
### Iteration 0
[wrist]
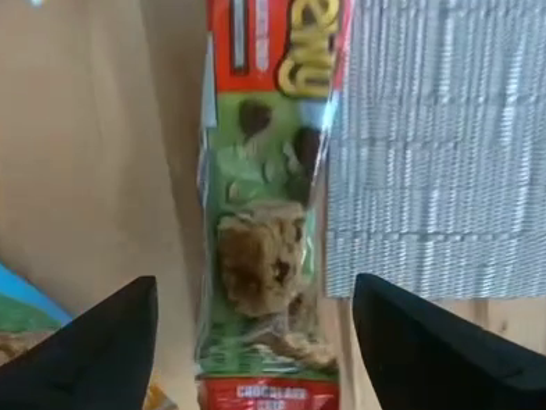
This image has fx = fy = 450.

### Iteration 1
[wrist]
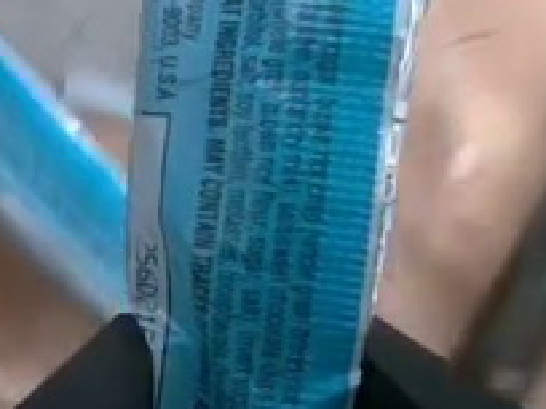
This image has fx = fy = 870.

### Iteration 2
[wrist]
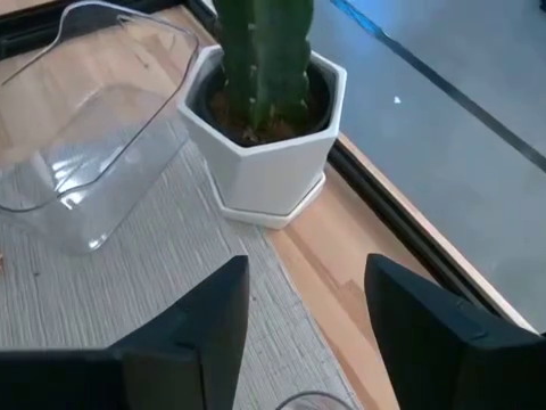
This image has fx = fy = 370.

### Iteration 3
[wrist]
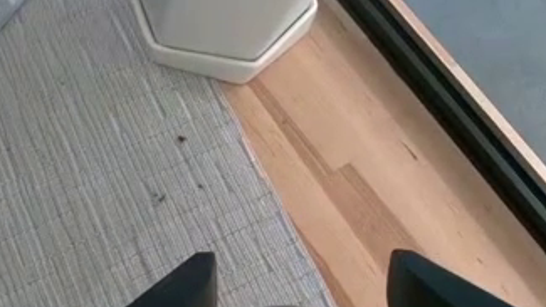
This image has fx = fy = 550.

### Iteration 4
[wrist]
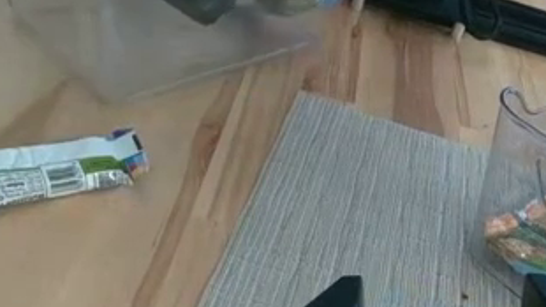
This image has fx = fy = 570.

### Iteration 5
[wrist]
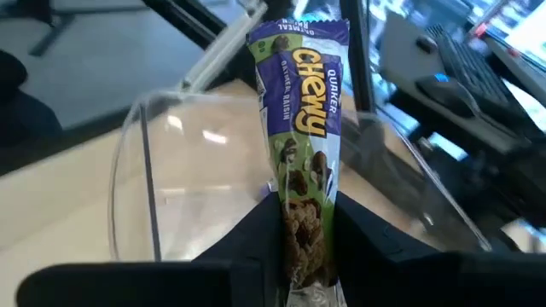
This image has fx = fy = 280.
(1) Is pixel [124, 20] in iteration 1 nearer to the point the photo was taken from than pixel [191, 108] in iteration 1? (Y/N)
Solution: N
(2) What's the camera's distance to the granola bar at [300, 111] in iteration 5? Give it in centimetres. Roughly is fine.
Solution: 9
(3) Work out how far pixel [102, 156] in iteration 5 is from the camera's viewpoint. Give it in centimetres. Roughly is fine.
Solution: 24
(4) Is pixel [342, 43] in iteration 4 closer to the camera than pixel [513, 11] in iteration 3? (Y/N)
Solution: Y
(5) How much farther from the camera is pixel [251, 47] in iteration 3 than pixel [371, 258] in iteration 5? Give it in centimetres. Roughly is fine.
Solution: 28
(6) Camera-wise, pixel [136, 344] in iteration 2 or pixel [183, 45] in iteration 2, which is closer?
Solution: pixel [136, 344] in iteration 2
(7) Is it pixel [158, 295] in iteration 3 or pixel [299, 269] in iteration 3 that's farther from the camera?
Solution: pixel [299, 269] in iteration 3
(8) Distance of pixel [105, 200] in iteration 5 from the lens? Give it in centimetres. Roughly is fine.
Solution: 21
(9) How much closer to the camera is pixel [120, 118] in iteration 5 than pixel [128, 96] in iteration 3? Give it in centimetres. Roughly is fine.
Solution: 8
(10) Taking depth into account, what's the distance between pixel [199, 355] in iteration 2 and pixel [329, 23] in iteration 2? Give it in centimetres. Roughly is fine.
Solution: 230
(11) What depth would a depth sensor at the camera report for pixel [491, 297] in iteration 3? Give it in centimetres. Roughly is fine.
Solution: 8
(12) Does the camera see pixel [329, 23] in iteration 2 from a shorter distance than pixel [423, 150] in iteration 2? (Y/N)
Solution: N
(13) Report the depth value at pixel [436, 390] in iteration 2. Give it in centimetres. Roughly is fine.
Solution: 7
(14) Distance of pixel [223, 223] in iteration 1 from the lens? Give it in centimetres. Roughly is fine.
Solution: 8
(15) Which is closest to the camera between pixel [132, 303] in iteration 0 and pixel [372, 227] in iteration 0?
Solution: pixel [132, 303] in iteration 0
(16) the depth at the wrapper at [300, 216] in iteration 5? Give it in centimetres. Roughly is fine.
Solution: 8
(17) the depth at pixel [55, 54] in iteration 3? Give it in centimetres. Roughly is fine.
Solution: 36
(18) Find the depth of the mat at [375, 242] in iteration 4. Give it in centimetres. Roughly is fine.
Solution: 35
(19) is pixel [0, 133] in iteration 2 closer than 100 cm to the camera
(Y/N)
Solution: Y
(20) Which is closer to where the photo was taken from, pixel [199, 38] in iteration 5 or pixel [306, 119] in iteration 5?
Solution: pixel [306, 119] in iteration 5
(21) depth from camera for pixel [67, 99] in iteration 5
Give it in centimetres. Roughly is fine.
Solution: 26
